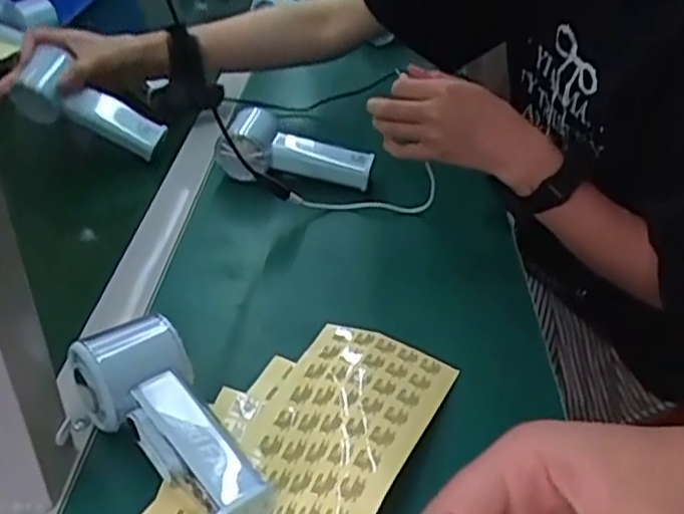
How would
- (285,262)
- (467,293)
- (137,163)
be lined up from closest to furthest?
(285,262) < (467,293) < (137,163)

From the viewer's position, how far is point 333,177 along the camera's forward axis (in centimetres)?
67.9

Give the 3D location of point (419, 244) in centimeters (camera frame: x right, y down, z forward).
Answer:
(7.2, -1.2, 65.5)

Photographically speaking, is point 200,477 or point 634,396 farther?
point 634,396

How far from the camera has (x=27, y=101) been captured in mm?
688

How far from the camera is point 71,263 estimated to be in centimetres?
77.5

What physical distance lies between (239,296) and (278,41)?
621 mm

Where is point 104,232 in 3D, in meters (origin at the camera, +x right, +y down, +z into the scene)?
(-0.259, -0.027, 0.768)

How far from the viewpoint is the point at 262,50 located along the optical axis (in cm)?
109.0

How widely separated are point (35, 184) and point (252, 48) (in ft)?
1.597

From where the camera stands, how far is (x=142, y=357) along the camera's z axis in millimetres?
416

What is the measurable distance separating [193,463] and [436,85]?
35.7cm

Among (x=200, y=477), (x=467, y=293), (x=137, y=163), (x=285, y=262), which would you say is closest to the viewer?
(x=200, y=477)

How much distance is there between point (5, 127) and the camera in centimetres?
69.8

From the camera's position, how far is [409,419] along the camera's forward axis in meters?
0.432

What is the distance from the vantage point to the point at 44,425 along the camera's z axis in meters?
0.379

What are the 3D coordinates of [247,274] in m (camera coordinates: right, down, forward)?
(-0.076, 0.014, 0.565)

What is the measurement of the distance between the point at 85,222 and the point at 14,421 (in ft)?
1.440

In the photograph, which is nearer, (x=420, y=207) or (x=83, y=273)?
(x=420, y=207)

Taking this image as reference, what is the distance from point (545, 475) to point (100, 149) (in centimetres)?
61.6

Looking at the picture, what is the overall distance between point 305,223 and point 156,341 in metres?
0.244

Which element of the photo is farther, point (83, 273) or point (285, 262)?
point (83, 273)

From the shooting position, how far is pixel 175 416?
1.319 ft
